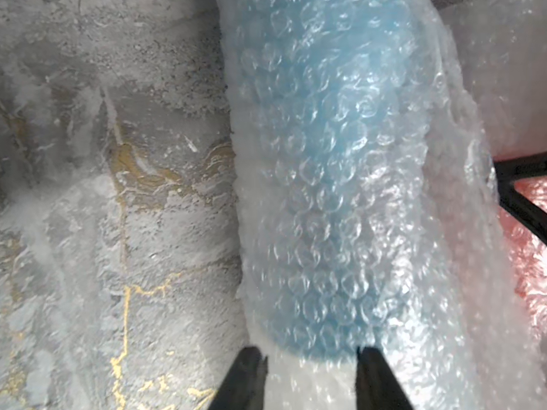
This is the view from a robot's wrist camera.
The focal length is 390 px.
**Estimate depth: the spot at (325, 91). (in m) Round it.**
Approximately 0.13 meters.

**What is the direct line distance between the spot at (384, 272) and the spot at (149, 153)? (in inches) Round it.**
Estimated: 4 inches.

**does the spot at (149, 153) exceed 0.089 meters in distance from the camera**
Yes.

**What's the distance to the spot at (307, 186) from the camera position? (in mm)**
That's 133 millimeters.

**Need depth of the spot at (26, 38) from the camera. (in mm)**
That's 147 millimeters.

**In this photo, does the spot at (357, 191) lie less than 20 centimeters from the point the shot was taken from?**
Yes.

